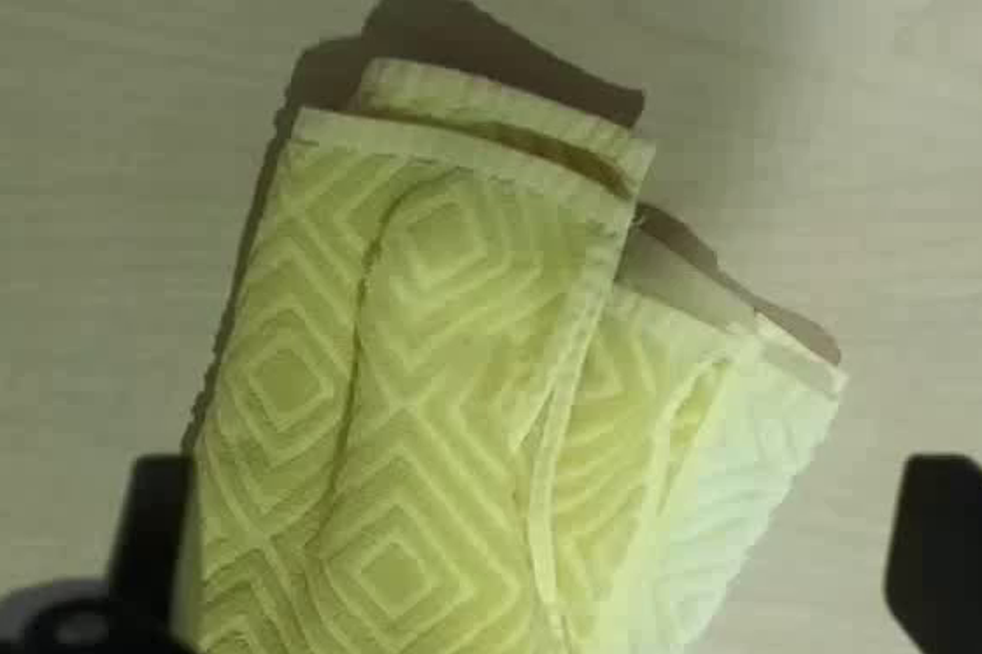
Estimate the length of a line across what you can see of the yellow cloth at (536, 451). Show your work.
Physical span ≈ 19.8 cm
Edge pixels: (234, 310), (747, 550)
Span in pixels = sqrt((747 - 234)^2 + (550 - 310)^2) = 566 px
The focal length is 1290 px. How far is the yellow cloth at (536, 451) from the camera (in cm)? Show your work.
Distance = focal length * physical span / span in pixels = 1290 * 19.8 / 566 = 45.1 cm
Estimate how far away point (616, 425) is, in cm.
43.1
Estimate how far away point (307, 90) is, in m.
0.43
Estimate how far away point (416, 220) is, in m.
0.41
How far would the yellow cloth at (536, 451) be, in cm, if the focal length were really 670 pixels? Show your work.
Distance = focal length * physical span / span in pixels = 670 * 19.8 / 566 = 23.4 cm
